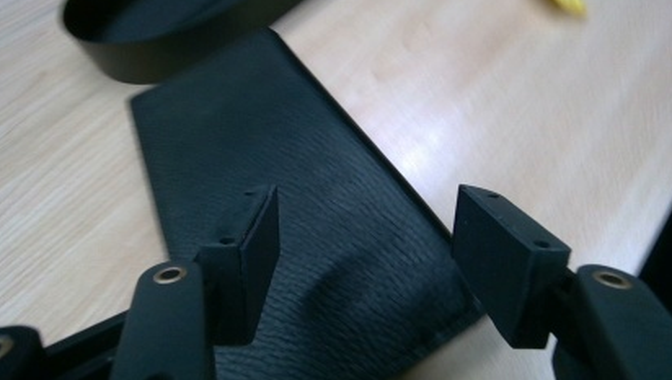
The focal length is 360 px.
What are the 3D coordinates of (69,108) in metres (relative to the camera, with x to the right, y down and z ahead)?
(-0.177, -0.054, 0.232)

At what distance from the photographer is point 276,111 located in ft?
0.582

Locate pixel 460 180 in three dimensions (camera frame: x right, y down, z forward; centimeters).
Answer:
(5.4, -0.4, 15.3)

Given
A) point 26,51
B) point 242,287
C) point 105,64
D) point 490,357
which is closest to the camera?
point 242,287

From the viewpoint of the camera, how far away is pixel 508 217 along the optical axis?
0.080 metres

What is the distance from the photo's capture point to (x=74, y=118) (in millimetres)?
225

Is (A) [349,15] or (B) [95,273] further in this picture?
(A) [349,15]

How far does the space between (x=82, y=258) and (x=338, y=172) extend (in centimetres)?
12.7

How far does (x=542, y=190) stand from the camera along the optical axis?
144 millimetres

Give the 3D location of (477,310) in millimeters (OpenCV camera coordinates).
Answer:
(47, 40, 117)

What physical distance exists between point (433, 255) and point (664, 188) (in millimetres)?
96

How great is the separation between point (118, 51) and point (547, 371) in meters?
0.264

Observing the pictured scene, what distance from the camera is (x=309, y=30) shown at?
0.234 metres

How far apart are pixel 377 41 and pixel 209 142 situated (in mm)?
117

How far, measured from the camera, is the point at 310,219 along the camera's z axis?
143 mm

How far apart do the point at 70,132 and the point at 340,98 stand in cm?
17.0

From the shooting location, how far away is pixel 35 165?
20.6 centimetres

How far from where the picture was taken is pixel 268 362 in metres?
0.117

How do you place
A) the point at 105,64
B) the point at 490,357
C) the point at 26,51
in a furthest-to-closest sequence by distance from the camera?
1. the point at 26,51
2. the point at 105,64
3. the point at 490,357

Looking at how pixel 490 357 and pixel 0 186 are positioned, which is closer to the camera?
pixel 490 357

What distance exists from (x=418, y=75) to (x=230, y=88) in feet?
0.335

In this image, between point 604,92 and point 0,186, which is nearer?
point 604,92

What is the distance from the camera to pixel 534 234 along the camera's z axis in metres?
0.073
